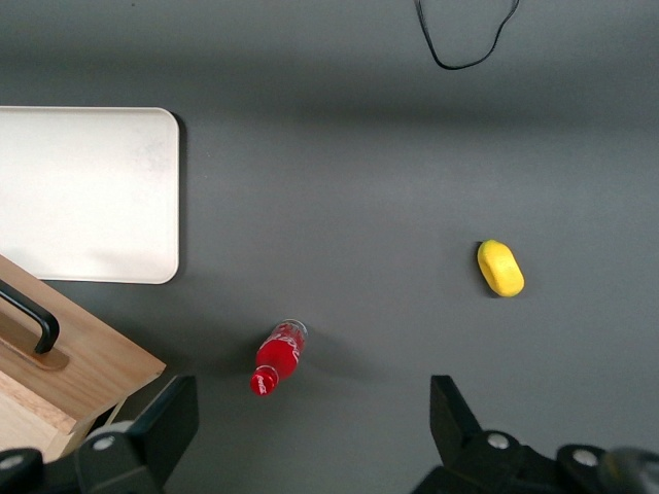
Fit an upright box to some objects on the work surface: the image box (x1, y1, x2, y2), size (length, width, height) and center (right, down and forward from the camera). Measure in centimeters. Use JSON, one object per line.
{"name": "red soda bottle", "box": [250, 319, 308, 396], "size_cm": [4.5, 4.2, 18.9], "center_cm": [-6.1, 13.3, 52.4]}
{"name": "yellow mango", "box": [477, 240, 524, 297], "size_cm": [8.2, 4.3, 5.4], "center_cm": [24.0, 3.0, 56.6]}

